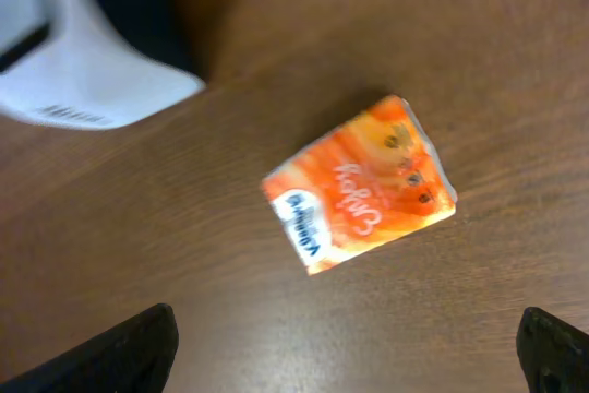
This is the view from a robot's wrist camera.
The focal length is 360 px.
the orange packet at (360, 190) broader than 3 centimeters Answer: Yes
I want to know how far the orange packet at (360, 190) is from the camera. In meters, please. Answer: 0.149 meters
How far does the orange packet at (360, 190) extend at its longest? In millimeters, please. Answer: 76 millimeters
